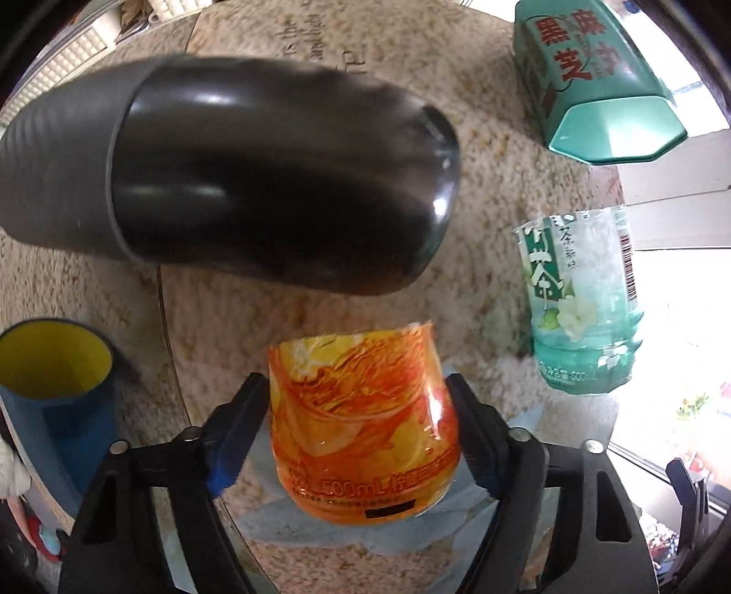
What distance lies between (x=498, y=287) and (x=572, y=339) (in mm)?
49

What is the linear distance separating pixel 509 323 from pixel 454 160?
0.10 metres

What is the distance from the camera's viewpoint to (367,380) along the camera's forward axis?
6.6cm

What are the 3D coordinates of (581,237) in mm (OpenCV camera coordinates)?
(83, -25, 78)

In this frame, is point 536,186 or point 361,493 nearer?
point 361,493

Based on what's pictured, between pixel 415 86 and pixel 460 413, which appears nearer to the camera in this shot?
pixel 460 413

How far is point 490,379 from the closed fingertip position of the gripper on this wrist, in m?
0.07

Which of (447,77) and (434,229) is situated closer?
(434,229)

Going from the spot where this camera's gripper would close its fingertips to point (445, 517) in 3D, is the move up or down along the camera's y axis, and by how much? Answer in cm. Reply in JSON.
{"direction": "down", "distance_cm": 10.8}

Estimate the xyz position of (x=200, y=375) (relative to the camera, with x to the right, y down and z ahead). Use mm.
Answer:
(-75, 34, 114)

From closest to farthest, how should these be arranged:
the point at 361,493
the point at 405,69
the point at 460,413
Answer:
the point at 361,493 < the point at 460,413 < the point at 405,69

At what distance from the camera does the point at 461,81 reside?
0.12 m

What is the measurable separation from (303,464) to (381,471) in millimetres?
21

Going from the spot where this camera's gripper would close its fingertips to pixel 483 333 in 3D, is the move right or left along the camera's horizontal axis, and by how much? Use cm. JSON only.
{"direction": "right", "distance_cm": 6.2}

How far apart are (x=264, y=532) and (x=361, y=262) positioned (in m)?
0.17

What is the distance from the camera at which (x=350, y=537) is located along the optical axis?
133mm

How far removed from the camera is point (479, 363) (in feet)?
0.43

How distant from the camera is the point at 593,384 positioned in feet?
0.28

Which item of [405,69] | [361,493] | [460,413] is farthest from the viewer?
[405,69]

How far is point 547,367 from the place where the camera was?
0.353 feet

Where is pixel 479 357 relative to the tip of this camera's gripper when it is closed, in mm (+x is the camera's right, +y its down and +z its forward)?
(61, -8, 1)

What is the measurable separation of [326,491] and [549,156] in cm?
20.3

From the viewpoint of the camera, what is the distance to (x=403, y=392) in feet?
0.22

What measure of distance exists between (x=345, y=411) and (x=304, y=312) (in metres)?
0.06

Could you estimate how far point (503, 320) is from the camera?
13.1 centimetres

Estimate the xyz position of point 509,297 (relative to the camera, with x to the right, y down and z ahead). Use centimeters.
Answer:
(7.8, -0.3, 13.1)

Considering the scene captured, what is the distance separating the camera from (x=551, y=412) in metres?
0.14
